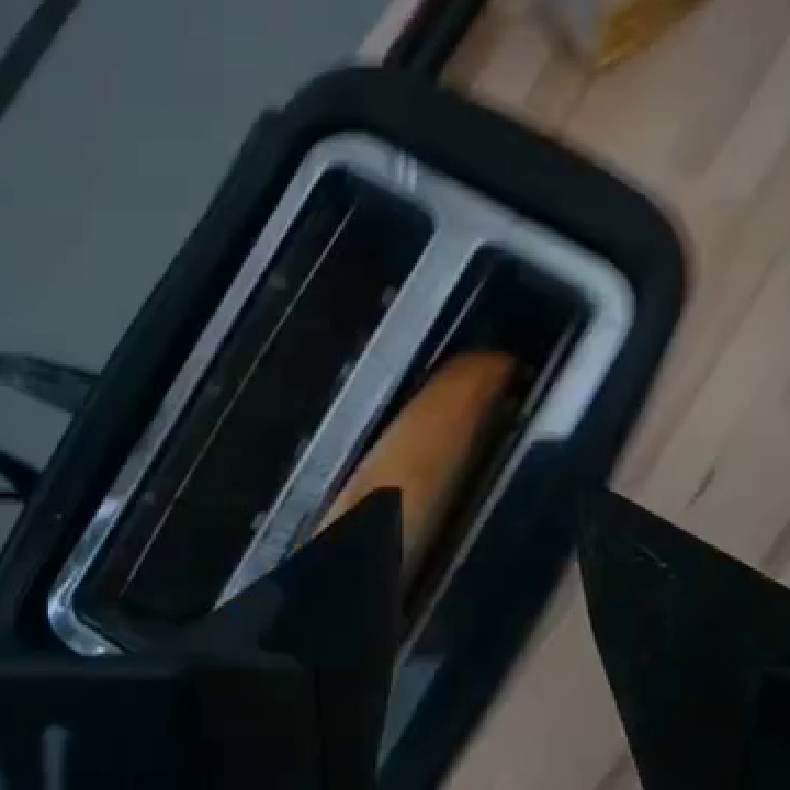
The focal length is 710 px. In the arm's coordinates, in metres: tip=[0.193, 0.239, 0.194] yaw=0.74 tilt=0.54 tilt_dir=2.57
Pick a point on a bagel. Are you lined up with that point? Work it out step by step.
Bagel: pixel (435, 439)
Going straight down, the gripper lands at: (520, 524)
Offset right in the image ≈ -0.019 m
Offset up in the image ≈ 0.019 m
Image right, in the arm's axes = (cos(yaw), sin(yaw)) = (cos(0.74), sin(0.74)) = (0.738, 0.674)
Image up, in the arm's axes = (-sin(yaw), cos(yaw)) = (-0.674, 0.738)
Move = offset right * image right + offset up * image up = -0.019 * (0.738, 0.674) + 0.019 * (-0.674, 0.738) = (-0.027, 0.001) m
Goal = tip + move = (0.193, 0.239) + (-0.027, 0.001) = (0.166, 0.240) m
Distance to move = sqrt((-0.027)^2 + 0.001^2) = 0.027 m
Lined up (within 0.02 m)? 0.027 >= 0.02, so no
